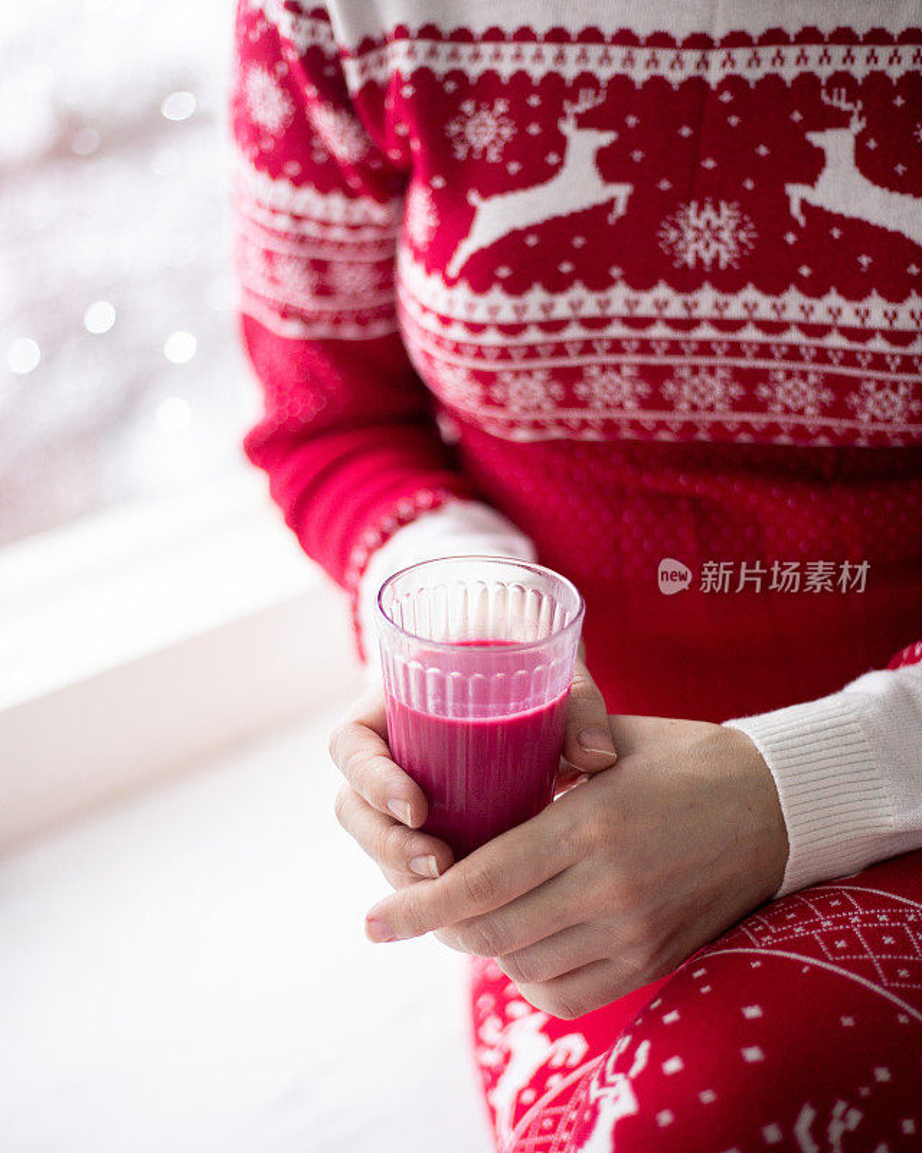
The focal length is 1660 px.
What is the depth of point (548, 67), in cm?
68.0
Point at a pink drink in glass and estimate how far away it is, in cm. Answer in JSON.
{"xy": [479, 689], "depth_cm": 61.9}
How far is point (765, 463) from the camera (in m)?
0.743
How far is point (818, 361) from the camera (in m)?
0.691
